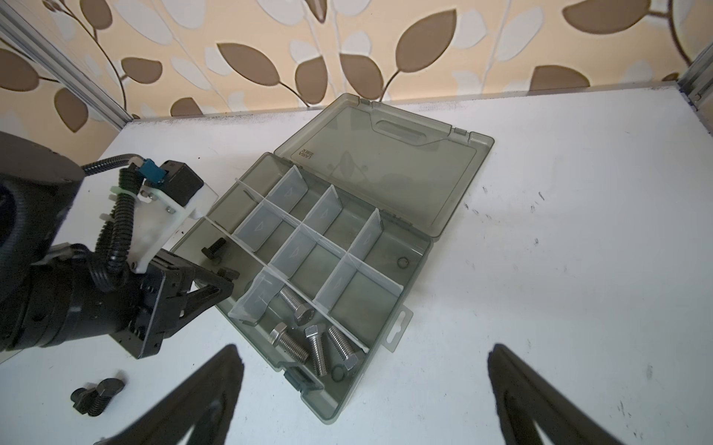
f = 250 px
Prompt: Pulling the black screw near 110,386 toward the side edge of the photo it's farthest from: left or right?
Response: right

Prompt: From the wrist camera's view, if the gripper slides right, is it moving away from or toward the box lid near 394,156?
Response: toward

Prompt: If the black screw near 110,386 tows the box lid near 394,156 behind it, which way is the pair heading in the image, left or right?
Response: left

